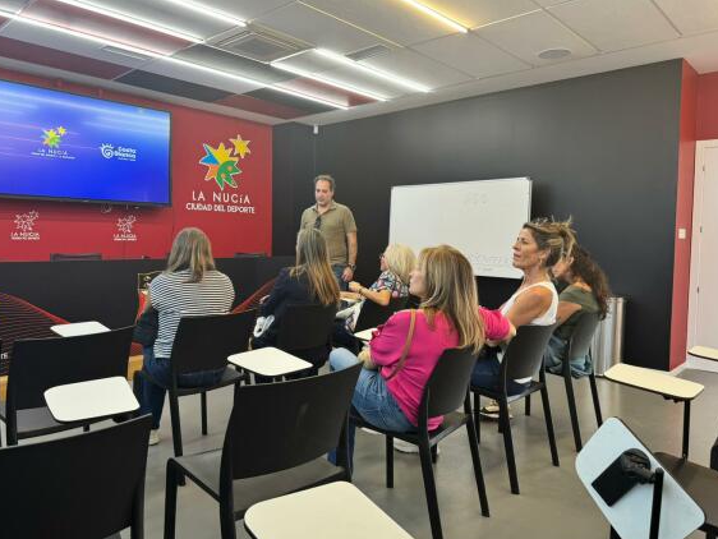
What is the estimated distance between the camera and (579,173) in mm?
5104

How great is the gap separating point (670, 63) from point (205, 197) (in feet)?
17.0

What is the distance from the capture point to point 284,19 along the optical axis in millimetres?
3813

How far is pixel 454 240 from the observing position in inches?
231

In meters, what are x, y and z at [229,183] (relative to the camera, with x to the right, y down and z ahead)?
(-1.71, -1.14, 7.01)

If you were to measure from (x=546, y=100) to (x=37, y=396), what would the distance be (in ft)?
16.3

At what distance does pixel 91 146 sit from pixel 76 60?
1.05 meters

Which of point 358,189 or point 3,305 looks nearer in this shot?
point 3,305

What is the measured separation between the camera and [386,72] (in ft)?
16.4

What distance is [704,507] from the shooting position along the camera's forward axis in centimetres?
143

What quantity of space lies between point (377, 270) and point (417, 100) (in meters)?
2.13

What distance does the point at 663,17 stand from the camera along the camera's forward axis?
12.2 ft

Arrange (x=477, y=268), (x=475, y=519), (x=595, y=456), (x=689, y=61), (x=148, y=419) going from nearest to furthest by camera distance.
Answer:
(x=148, y=419) → (x=595, y=456) → (x=475, y=519) → (x=689, y=61) → (x=477, y=268)

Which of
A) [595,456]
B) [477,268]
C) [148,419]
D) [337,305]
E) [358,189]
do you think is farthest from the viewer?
[358,189]

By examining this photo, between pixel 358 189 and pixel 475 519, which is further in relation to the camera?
pixel 358 189

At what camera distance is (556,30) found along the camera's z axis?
3.96 metres

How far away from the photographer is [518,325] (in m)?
2.72

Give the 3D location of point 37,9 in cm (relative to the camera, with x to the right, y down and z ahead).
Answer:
(-225, -182, 369)

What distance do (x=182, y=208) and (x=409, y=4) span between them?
404 centimetres

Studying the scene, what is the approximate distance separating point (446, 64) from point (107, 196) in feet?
12.4

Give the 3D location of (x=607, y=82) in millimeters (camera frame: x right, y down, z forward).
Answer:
(2278, -1717, 4919)

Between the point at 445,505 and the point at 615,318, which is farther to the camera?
the point at 615,318

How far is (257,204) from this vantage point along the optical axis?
7.37 meters
